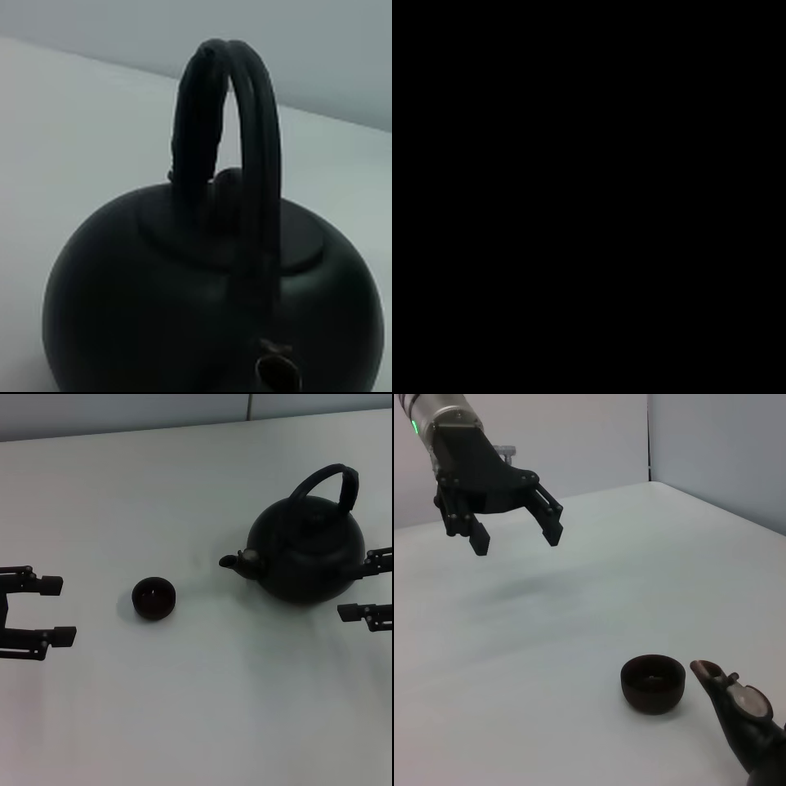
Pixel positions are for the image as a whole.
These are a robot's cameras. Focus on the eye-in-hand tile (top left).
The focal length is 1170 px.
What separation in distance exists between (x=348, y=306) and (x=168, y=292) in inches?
2.71

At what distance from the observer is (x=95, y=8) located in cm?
86.4

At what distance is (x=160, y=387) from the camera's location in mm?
410

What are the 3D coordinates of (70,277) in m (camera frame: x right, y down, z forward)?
(-0.048, 0.031, 0.448)

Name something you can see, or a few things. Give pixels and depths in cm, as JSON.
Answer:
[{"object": "teapot", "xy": [214, 329], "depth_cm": 40.4}]

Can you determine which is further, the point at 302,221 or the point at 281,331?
the point at 302,221

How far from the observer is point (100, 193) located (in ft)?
2.188

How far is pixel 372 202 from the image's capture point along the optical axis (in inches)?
28.30

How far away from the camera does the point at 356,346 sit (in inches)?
16.91

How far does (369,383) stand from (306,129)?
1.258 ft

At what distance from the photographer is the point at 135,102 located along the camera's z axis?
0.810 m

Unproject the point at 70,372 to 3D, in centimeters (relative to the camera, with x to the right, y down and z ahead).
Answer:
(-4.7, 6.6, 43.9)

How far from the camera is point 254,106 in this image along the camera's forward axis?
398 millimetres

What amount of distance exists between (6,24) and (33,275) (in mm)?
358

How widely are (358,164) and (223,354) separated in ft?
1.292

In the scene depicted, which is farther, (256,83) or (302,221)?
(302,221)

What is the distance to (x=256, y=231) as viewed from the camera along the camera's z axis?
395 mm
